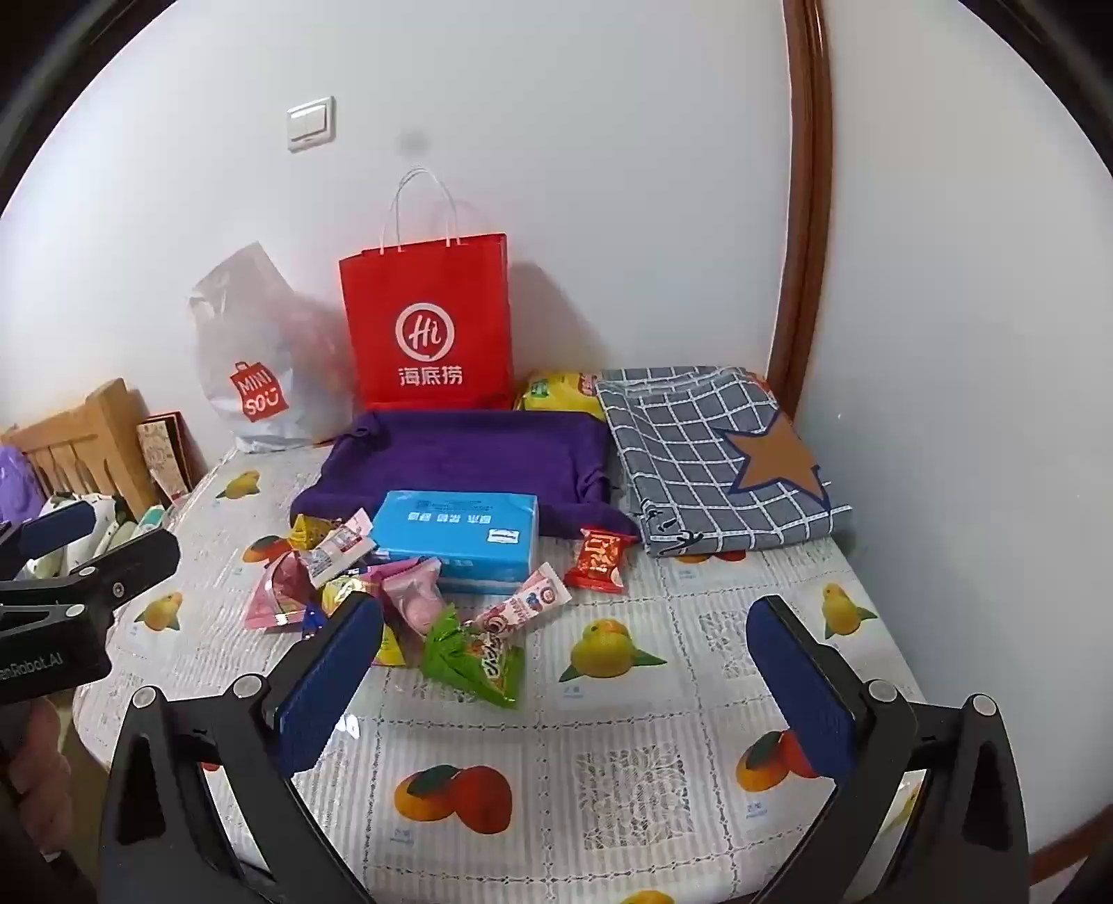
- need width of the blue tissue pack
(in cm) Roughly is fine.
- approximately 9 centimetres
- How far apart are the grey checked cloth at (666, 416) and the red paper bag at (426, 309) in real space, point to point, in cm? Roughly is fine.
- approximately 36 centimetres
